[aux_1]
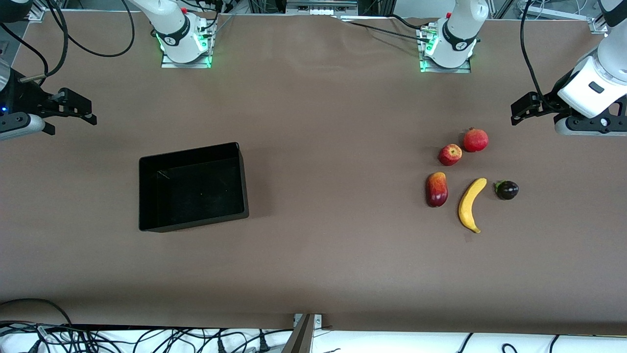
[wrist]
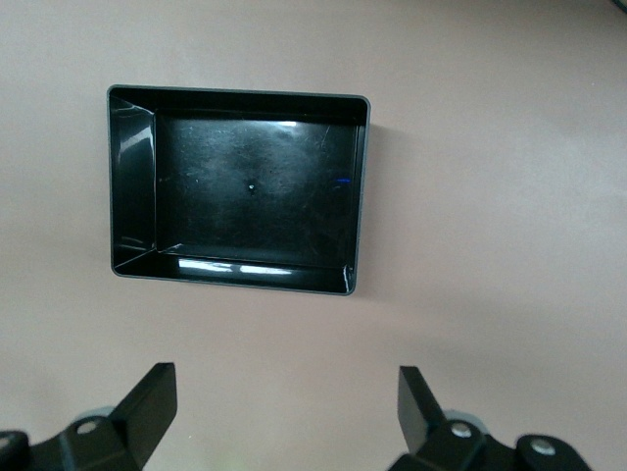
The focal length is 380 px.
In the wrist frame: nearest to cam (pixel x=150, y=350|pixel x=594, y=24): Pixel x=594, y=24.
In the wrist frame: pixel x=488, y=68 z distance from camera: 52 cm.
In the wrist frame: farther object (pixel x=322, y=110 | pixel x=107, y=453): Pixel x=322, y=110.
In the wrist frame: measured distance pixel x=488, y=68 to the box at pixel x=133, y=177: 52 cm.
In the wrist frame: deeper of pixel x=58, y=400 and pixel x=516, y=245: Pixel x=58, y=400.
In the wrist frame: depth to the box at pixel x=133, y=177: 54 cm.
